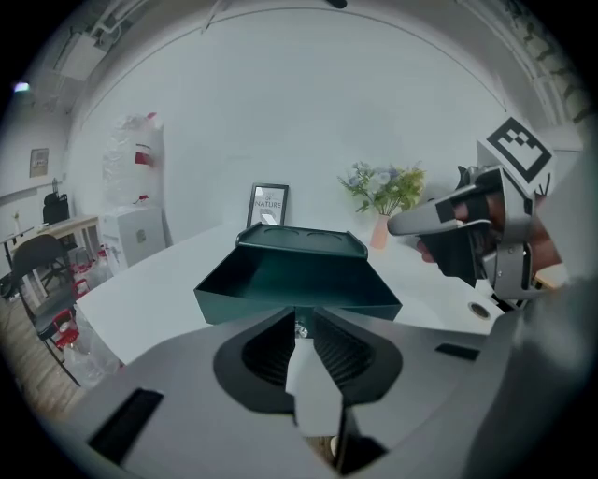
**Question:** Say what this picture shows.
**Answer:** A gripper's wide-angle camera looks over a white table with an open dark green box, a framed print and a vase of flowers, while a second gripper device is held at the right.

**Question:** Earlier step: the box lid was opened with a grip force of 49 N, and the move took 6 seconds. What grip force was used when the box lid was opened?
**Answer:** The grip force was 49 N.

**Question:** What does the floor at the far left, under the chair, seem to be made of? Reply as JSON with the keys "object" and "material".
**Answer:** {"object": "floor", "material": "wood or wood-look planks"}

**Question:** The spot at <293, 213> is how far from the spot @ <293, 281>? A rough figure will do.
**Answer:** 0.38 meters

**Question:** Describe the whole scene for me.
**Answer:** An open dark green box sits on a white table in front of the gripper's black fingers, with a framed print and a pink vase of flowers behind it against a pale wall. On the right, a hand is holding another gripper device with a black and white marker on it. On the left are a dark chair, a desk and some items wrapped in clear plastic.

